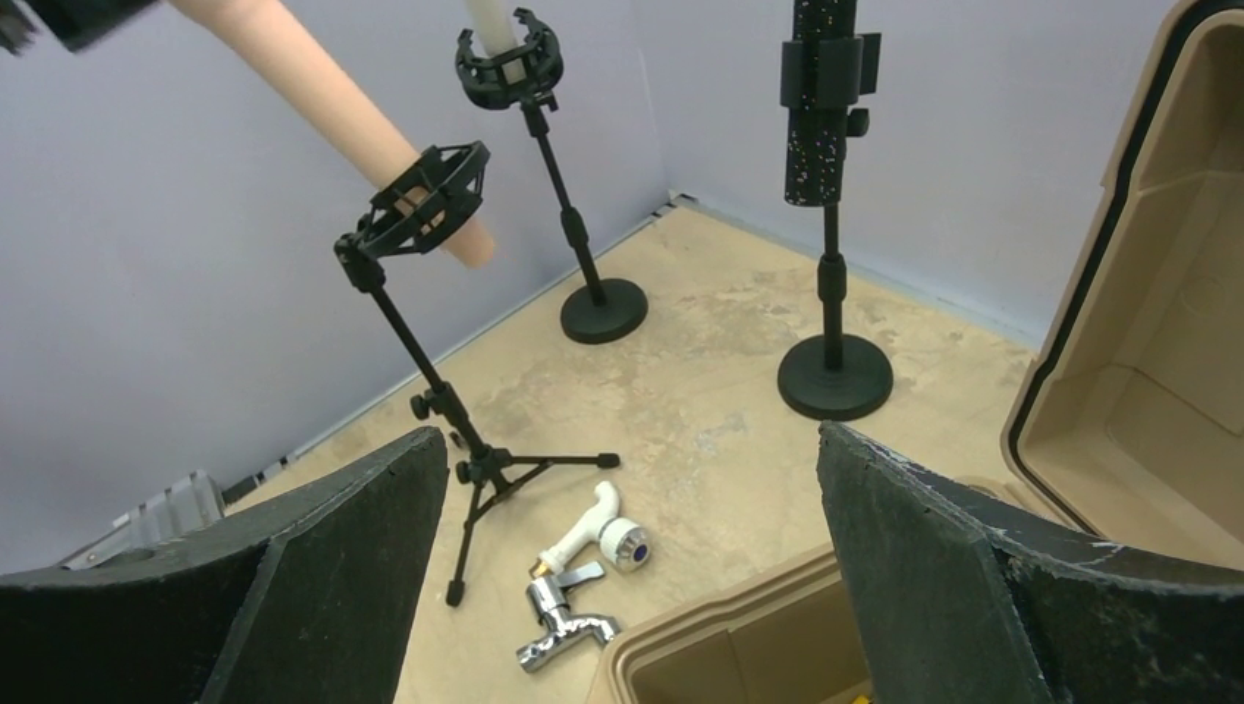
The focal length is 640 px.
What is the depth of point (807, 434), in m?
0.596
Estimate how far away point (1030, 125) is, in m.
0.520
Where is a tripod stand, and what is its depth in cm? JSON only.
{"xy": [606, 307], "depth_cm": 77.9}
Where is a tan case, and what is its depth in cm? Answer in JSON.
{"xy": [1125, 424], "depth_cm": 29.6}
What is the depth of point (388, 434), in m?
0.731
